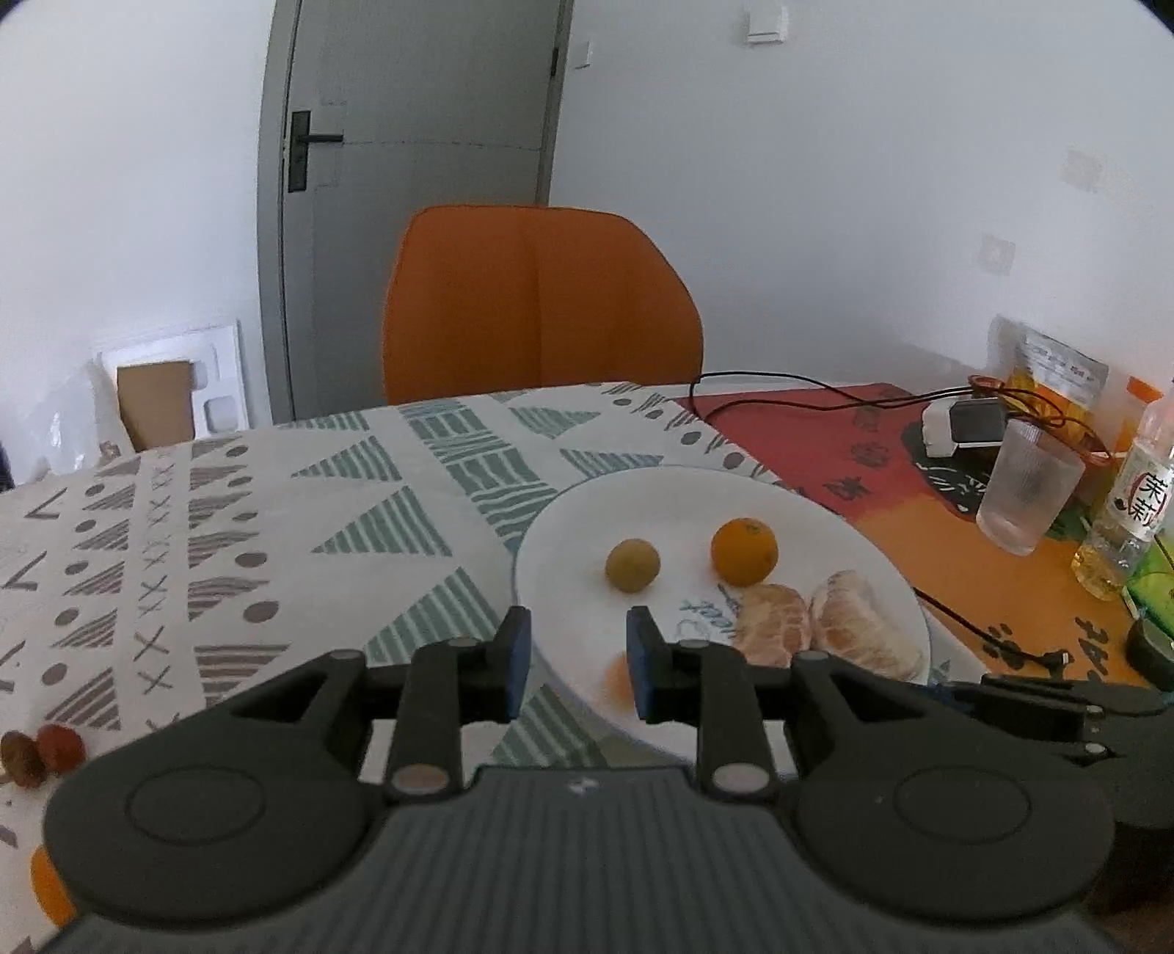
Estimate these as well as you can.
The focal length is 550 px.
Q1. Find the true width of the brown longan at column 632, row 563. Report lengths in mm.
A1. Measured across, the brown longan at column 632, row 563 comes to 29 millimetres.

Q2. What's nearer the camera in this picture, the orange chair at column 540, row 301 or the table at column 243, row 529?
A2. For the orange chair at column 540, row 301 versus the table at column 243, row 529, closer to the camera is the table.

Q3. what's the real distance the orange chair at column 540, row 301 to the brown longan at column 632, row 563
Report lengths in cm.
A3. Straight-line distance, the orange chair at column 540, row 301 to the brown longan at column 632, row 563: 56 centimetres.

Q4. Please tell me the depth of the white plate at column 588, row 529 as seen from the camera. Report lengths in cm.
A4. Relative to the camera, the white plate at column 588, row 529 sits at a depth of 28 centimetres.

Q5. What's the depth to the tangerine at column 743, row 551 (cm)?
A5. The distance from the camera to the tangerine at column 743, row 551 is 28 centimetres.

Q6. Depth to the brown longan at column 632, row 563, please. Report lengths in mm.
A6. Looking through the camera, the brown longan at column 632, row 563 is about 269 millimetres away.

